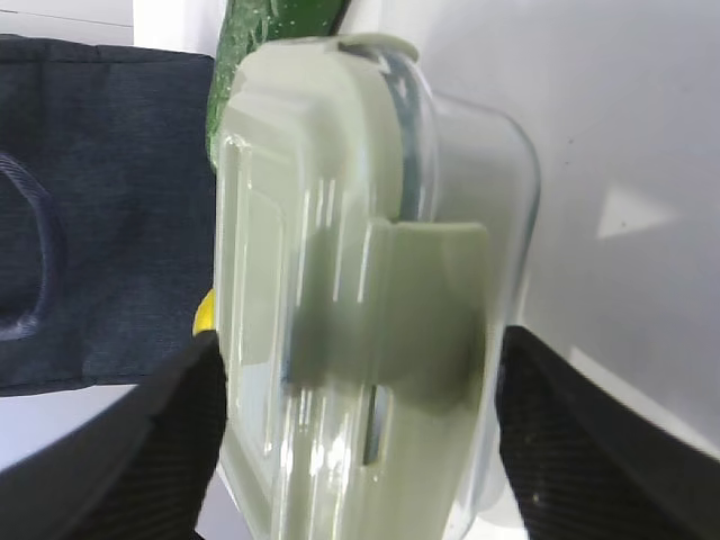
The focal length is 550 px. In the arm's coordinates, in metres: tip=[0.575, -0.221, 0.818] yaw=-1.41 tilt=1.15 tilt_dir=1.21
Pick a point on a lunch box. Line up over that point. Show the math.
Lunch box: pixel (339, 316)
Spot straight below the gripper: (357, 365)
Offset right in the picture ~ 0.010 m, after correcting for the viewing angle (in raw pixels, the point is left of the landing spot)
Offset up in the picture ~ 0.012 m
Picture right, in the arm's axes = (cos(yaw), sin(yaw)) = (cos(-1.41), sin(-1.41)) = (0.160, -0.987)
Picture up, in the arm's axes = (-sin(yaw), cos(yaw)) = (0.987, 0.160)
Move = offset right * picture right + offset up * picture up = 0.010 * (0.160, -0.987) + 0.012 * (0.987, 0.160) = (0.013, -0.008) m
New position = tip + move = (0.575, -0.221) + (0.013, -0.008) = (0.588, -0.229) m
Length of the move = sqrt(0.013**2 + (-0.008)**2) = 0.015 m
Lined up already (within 0.02 m)? 0.015 < 0.02, so yes
